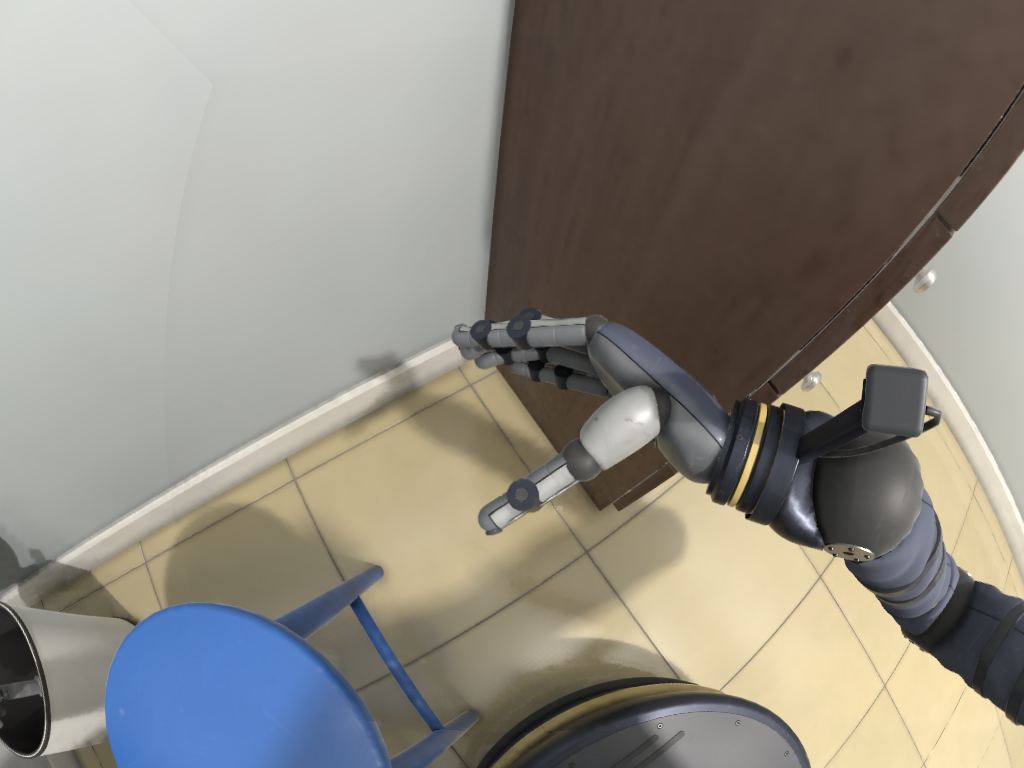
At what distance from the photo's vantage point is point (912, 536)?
16.4 cm

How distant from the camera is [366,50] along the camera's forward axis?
313mm

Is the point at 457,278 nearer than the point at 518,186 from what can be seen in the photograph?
No

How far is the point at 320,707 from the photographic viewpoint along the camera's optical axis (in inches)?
10.08

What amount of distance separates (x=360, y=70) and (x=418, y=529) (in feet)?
2.309

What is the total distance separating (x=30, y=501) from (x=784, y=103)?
1.036 meters

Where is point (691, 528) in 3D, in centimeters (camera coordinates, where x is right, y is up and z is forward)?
(35.8, -28.8, 80.1)

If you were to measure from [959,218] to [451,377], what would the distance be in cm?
85.3

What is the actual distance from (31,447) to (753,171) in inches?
34.25

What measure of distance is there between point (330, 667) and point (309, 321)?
447 millimetres

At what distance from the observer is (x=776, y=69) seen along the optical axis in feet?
0.639

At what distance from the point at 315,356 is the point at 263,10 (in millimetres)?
496

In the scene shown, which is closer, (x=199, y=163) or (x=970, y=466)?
(x=199, y=163)

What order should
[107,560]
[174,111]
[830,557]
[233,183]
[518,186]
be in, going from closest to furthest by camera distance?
[174,111] < [233,183] < [518,186] < [107,560] < [830,557]

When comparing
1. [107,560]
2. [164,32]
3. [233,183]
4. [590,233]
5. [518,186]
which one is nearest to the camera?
[164,32]

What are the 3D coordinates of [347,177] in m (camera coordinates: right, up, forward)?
(-0.180, 0.226, 0.425)

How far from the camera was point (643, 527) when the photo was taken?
79.6 cm

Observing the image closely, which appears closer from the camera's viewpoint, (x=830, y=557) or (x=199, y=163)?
(x=199, y=163)

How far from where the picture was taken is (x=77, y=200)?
0.232 m

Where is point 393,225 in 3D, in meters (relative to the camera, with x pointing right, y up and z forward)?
(-0.151, 0.202, 0.526)

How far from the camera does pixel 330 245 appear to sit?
1.604ft

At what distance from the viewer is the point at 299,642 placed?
0.927ft

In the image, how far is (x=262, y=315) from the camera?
0.504 metres
